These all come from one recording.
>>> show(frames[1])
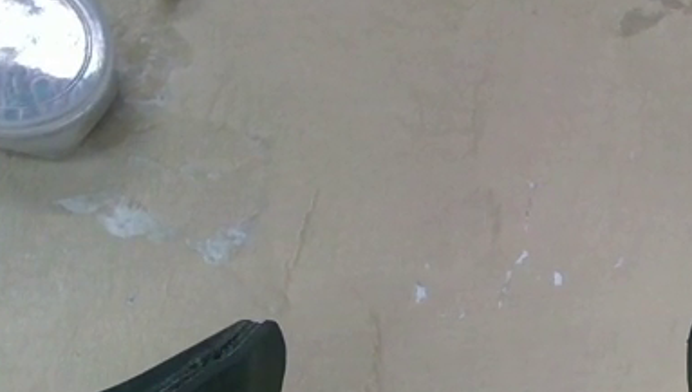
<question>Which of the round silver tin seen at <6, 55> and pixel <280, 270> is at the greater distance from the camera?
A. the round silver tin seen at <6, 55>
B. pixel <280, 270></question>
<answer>B</answer>
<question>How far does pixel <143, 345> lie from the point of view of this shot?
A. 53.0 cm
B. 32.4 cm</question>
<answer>B</answer>
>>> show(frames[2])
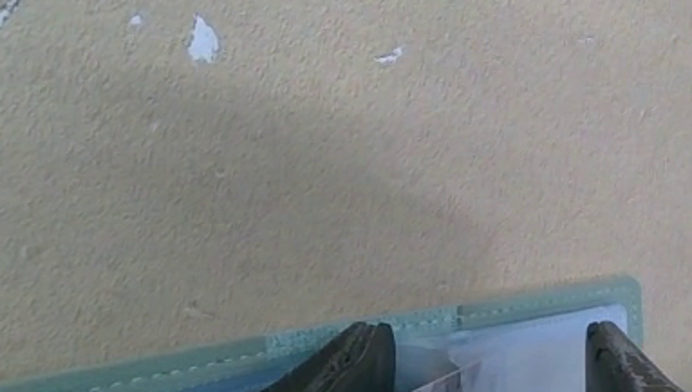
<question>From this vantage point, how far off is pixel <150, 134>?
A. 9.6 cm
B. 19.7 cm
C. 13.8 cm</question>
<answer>C</answer>
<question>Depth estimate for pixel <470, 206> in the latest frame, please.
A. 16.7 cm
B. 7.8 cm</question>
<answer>A</answer>
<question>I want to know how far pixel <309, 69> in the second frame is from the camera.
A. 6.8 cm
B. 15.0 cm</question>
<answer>B</answer>
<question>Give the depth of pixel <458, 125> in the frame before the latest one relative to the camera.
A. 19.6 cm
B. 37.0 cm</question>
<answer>B</answer>
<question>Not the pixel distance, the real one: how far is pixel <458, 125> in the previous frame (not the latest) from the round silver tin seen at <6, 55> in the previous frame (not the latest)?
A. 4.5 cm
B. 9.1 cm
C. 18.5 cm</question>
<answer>C</answer>
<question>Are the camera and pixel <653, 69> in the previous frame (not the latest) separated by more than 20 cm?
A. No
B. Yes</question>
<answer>B</answer>
